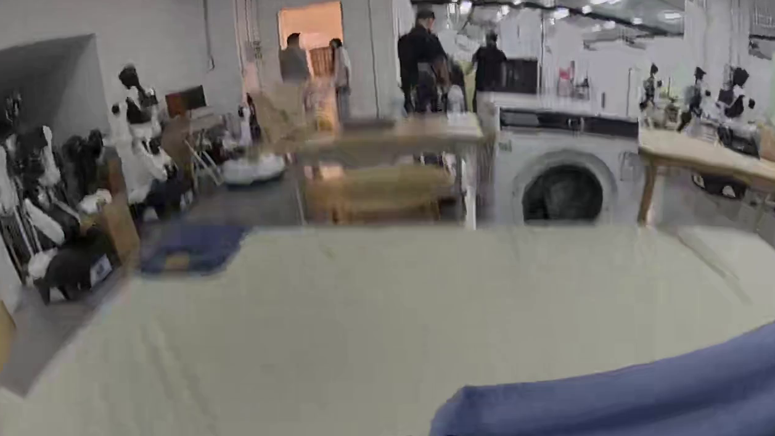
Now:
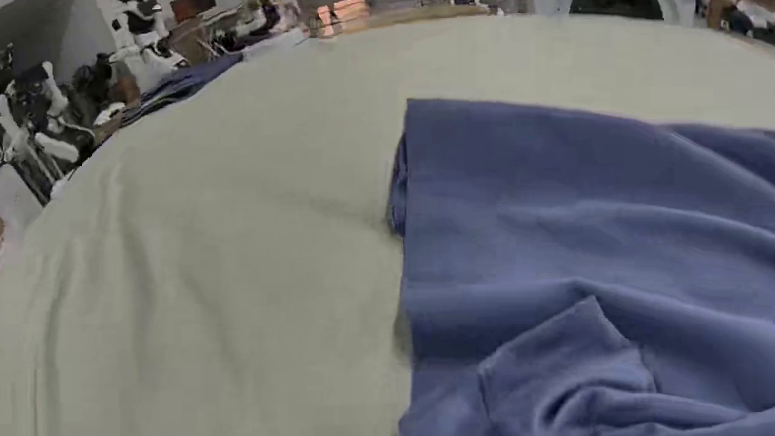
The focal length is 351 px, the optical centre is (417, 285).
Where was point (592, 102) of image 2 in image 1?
[519, 372]
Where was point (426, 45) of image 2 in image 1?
[412, 281]
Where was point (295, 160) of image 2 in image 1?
[344, 412]
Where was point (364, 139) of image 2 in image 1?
[386, 403]
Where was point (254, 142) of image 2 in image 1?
[306, 381]
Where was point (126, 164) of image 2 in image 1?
[174, 344]
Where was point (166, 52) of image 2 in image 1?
[156, 149]
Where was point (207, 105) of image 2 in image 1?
[239, 301]
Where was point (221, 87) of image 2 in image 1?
[243, 275]
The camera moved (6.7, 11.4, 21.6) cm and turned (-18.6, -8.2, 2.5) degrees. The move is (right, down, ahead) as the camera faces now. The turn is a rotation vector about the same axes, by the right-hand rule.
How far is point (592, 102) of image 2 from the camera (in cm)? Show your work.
Match in image 1: (519, 372)
Lens distortion: too large to triangulate
Depth ~ 24.4 cm
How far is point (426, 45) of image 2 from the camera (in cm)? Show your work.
Match in image 1: (412, 281)
Lens distortion: too large to triangulate
Depth ~ 42.3 cm
